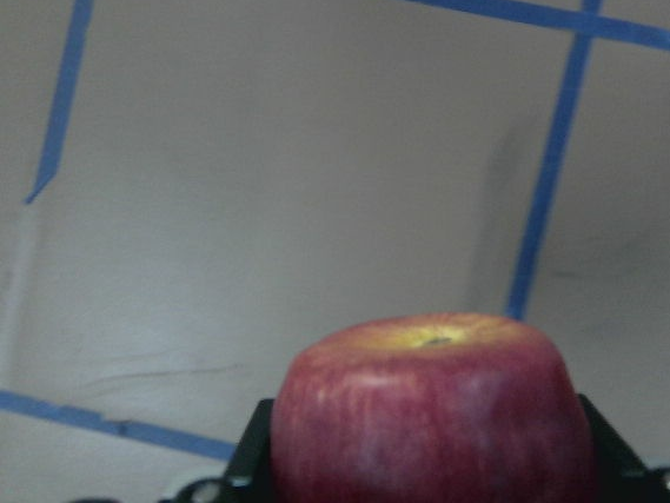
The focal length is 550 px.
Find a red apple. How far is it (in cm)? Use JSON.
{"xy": [453, 408], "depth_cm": 11.9}
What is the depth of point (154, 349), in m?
0.272
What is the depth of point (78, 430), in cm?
27.4
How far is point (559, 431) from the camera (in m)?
0.124
